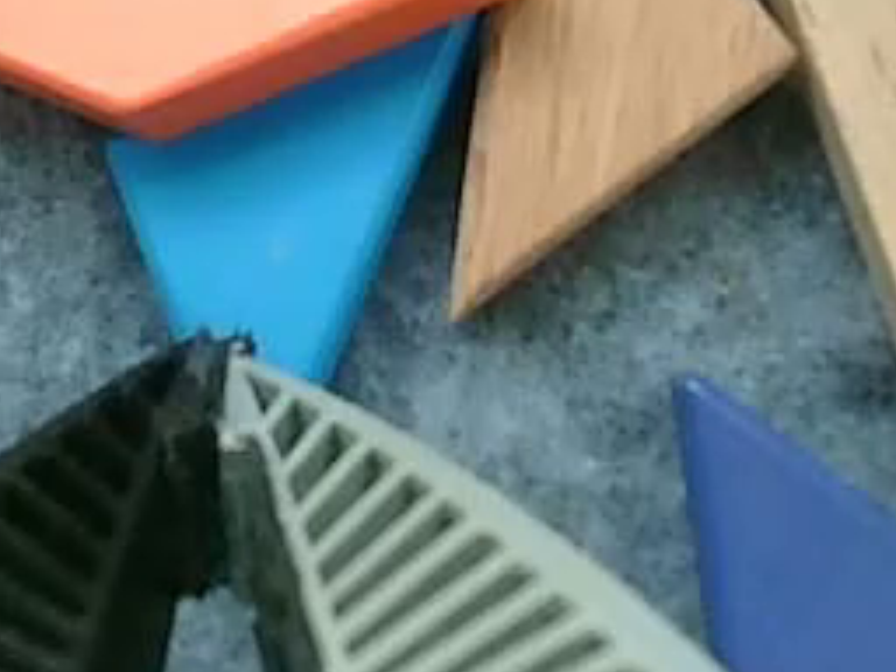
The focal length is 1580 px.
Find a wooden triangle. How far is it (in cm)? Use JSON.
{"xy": [638, 40], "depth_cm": 12.0}
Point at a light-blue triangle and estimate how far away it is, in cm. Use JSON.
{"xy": [264, 215], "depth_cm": 12.4}
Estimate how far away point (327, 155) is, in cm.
12.4
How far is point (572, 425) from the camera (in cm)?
12.8
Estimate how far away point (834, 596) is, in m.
0.115
